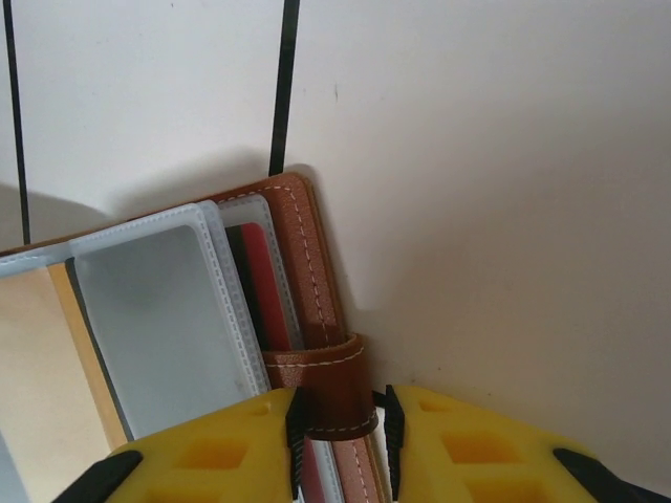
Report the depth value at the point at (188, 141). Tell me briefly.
0.109 m, roughly.
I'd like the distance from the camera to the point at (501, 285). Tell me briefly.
The point at (501, 285) sits about 0.085 m away.
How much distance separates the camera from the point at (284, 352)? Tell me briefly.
Close to 0.099 m.
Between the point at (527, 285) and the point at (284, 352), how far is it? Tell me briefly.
roughly 0.056 m
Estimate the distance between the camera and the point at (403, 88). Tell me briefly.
I'd say 0.085 m.
